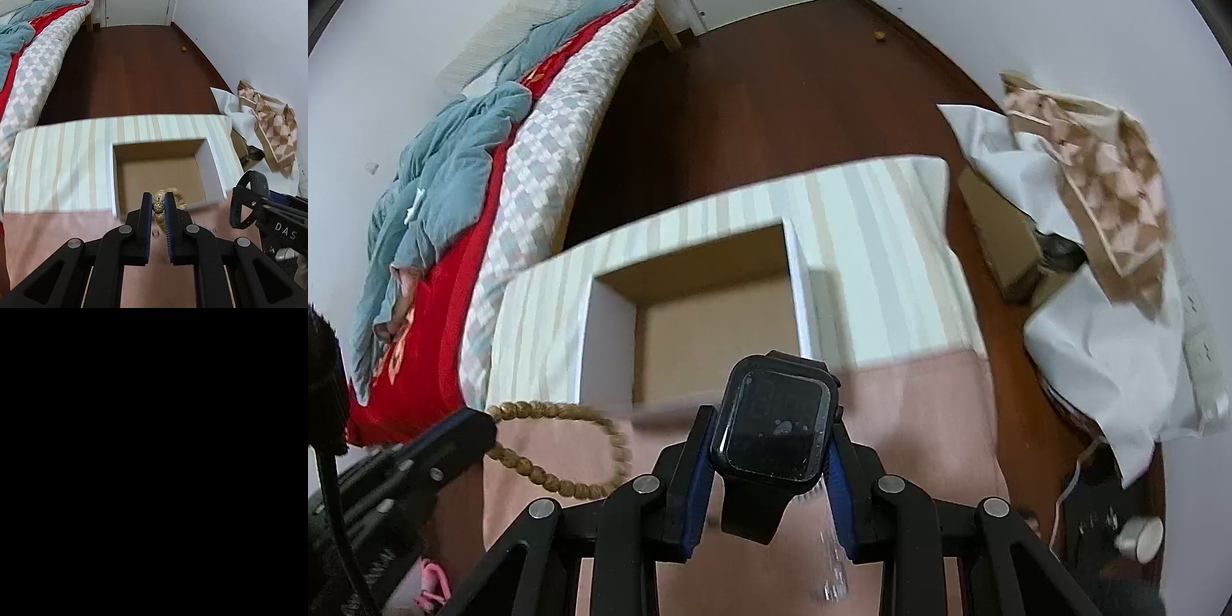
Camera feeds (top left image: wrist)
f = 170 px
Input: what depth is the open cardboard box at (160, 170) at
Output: Roughly 33.6 cm.
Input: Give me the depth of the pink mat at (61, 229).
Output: Depth: 25.6 cm.
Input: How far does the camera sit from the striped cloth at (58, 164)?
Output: The depth is 31.5 cm.
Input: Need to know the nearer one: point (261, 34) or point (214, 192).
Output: That's point (214, 192).
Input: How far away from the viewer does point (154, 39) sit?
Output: Estimated at 149.5 cm.
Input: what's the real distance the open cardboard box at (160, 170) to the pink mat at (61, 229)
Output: It comes to 23.4 cm.
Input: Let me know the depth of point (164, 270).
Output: That's 24.7 cm.
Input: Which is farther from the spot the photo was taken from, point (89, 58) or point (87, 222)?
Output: Point (89, 58).
